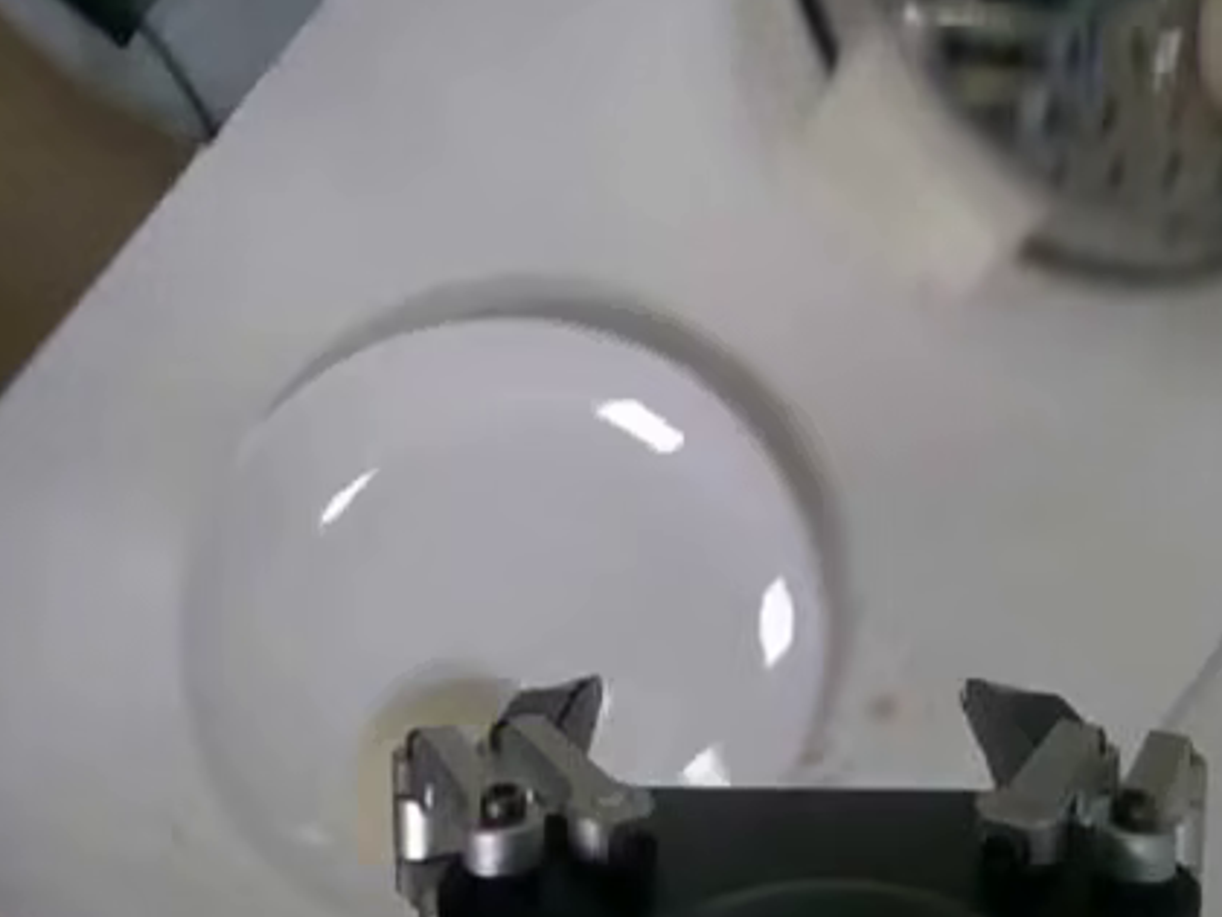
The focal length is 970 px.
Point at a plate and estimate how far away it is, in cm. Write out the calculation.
Location: (507, 510)
Edge pixels: (196, 718), (786, 478)
Span in the image = √((786 − 196)² + (718 − 478)²) = 637 px
Real span ≈ 30.5 cm
Distance = focal length × real span ÷ span in the image = 970 × 30.5 ÷ 637 = 46.4 cm
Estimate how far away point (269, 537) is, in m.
0.459
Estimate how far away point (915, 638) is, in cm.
53.2
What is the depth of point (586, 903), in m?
0.136
